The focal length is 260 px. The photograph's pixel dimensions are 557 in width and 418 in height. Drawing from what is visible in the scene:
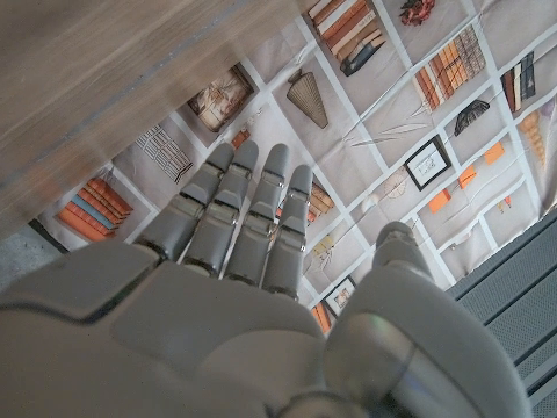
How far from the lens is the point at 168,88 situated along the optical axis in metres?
0.416

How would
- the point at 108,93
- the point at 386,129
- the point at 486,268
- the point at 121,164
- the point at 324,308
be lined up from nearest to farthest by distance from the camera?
the point at 108,93, the point at 121,164, the point at 386,129, the point at 324,308, the point at 486,268

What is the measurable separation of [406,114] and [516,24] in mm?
342

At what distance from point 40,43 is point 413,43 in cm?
73.7

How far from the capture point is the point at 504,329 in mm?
1328

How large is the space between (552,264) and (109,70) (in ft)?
6.858

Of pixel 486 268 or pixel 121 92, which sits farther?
pixel 486 268

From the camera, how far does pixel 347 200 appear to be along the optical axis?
71.4 cm

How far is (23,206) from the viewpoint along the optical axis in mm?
424

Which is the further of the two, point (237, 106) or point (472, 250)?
point (472, 250)

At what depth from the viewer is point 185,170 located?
0.613 metres

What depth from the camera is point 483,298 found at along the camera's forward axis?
4.916 ft

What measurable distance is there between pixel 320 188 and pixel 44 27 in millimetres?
594

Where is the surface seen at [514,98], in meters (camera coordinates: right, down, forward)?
(0.645, -0.279, 0.735)

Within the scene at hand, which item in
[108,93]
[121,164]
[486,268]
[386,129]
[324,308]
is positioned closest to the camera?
[108,93]

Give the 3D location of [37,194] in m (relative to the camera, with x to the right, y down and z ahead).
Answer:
(-0.406, -0.022, 0.423)

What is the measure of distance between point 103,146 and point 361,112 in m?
0.574

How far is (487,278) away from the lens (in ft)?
5.200

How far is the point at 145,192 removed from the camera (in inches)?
23.97

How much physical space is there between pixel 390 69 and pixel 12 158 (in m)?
0.730

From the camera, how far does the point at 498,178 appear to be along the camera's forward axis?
786 mm

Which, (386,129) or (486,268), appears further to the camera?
(486,268)

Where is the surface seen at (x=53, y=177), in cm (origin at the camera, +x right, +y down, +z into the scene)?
(-35.9, -4.7, 40.3)
